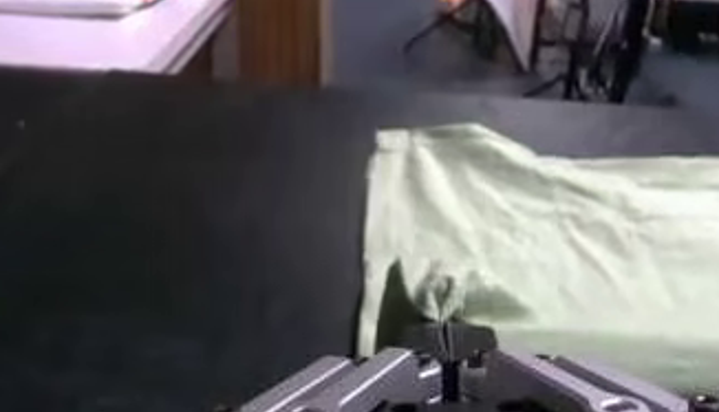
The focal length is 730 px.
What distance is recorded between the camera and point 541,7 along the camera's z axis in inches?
126.45

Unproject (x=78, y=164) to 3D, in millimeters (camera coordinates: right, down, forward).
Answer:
(-174, -27, 464)

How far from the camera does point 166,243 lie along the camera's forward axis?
1.279 feet

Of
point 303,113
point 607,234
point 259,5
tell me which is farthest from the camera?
point 259,5

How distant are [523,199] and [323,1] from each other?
2.117 feet

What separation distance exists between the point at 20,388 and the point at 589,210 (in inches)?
12.18

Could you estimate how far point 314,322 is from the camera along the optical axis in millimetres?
338

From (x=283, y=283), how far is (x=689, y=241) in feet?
0.756

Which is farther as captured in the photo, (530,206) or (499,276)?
(530,206)

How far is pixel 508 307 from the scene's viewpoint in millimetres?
341

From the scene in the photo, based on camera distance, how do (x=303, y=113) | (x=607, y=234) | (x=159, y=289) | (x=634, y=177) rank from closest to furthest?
(x=159, y=289) → (x=607, y=234) → (x=634, y=177) → (x=303, y=113)

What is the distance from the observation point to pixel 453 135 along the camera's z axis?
1.627 ft

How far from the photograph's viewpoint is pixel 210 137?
1.656 feet

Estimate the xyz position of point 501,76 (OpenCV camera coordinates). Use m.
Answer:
(0.635, -0.578, 3.158)

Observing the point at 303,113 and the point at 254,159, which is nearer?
the point at 254,159

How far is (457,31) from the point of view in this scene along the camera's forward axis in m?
3.740

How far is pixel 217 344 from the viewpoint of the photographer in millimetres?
321

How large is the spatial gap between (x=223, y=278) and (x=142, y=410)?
9.0 cm

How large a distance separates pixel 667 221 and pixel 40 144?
400 mm

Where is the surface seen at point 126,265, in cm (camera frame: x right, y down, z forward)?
(-11.4, 2.9, 37.0)

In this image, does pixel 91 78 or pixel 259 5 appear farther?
pixel 259 5

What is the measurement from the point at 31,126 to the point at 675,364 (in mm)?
432

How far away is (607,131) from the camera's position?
0.549m
